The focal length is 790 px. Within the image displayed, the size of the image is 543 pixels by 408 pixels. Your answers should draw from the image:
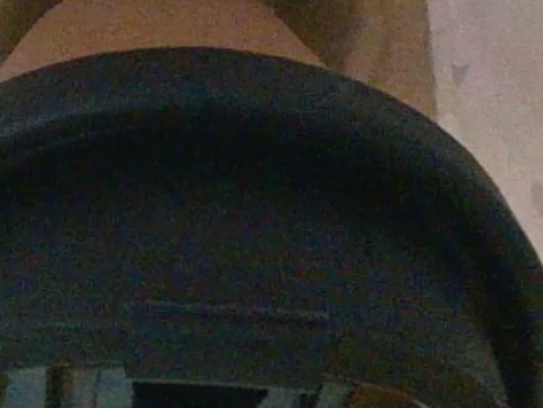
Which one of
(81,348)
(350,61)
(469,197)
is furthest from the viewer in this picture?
(350,61)

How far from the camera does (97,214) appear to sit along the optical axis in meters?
0.076

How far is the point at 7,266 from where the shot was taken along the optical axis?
2.86 inches

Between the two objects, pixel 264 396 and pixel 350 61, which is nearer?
pixel 264 396

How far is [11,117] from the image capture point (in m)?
0.078

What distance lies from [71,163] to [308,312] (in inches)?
1.15

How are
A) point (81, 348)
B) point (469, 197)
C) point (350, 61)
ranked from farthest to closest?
1. point (350, 61)
2. point (469, 197)
3. point (81, 348)

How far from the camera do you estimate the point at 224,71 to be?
0.275ft

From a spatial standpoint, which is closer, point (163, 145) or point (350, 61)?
point (163, 145)

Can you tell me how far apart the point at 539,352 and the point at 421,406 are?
0.027 metres

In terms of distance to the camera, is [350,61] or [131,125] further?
[350,61]

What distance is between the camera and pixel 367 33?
0.207m

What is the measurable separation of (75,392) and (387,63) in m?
0.157

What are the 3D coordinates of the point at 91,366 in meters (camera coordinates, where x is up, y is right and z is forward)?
(-0.014, -0.016, 0.068)

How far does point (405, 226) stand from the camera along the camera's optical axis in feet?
0.290

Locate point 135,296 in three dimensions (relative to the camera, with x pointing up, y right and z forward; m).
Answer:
(-0.008, -0.012, 0.068)

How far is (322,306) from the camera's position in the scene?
7.1cm

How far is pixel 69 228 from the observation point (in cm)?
7.5

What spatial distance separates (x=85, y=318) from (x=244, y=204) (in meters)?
0.021

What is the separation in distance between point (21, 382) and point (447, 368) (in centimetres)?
3.9

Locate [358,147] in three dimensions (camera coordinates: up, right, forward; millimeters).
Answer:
(6, 9, 85)

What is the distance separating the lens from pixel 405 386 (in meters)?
0.075
